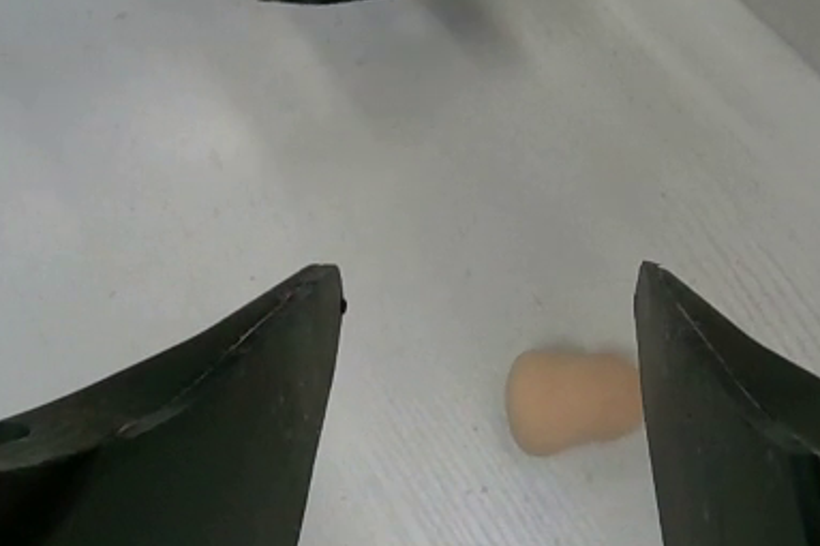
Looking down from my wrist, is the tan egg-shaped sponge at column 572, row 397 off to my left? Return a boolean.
False
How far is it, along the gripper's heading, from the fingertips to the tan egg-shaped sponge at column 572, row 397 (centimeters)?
5.4
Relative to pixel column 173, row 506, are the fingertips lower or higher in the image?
Higher
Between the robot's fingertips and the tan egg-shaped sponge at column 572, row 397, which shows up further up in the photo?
The robot's fingertips
